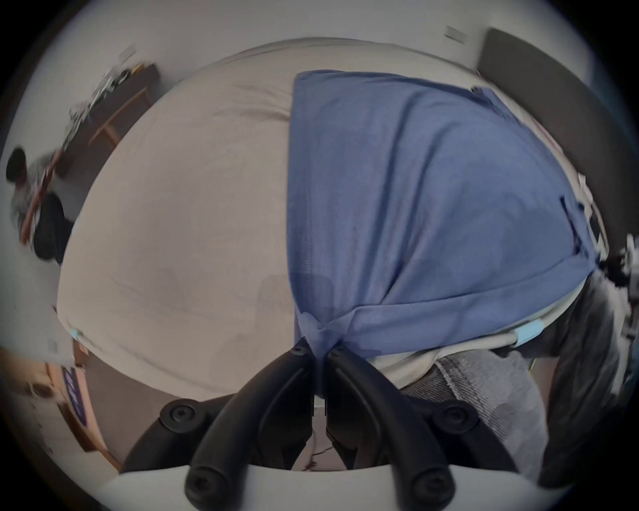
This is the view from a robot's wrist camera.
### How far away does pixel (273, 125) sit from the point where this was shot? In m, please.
0.190 meters.

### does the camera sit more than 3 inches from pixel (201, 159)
Yes.

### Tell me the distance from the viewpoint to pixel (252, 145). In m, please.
0.179 meters.

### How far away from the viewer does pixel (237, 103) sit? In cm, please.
23.1 centimeters.

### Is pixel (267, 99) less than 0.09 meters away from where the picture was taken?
No.

